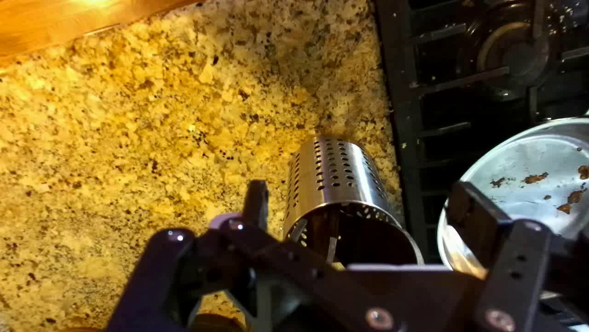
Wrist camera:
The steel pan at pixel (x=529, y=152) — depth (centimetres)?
43.4
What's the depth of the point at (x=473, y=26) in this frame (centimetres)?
38.9
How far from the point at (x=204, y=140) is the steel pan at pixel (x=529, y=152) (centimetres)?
43.0
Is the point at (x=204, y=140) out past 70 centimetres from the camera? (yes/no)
No.
